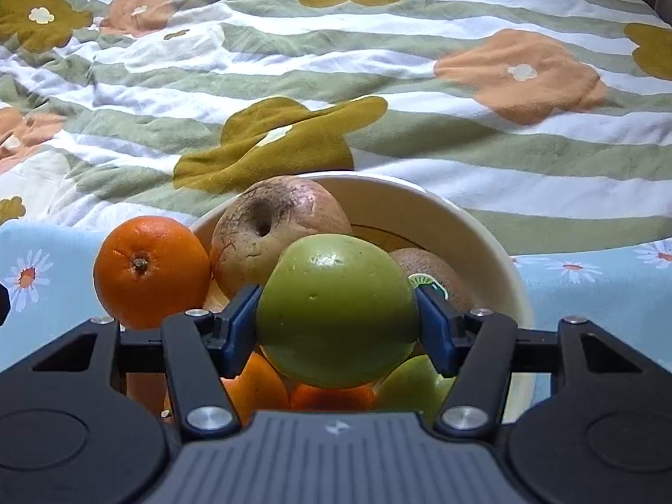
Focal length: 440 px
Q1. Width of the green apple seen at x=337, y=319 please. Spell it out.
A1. two inches

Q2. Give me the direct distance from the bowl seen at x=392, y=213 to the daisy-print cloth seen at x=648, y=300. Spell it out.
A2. seven inches

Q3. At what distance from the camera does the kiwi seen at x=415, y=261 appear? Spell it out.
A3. eight inches

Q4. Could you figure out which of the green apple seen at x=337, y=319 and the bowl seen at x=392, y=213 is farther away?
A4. the bowl

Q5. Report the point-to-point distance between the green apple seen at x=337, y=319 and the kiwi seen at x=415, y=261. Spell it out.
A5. four inches

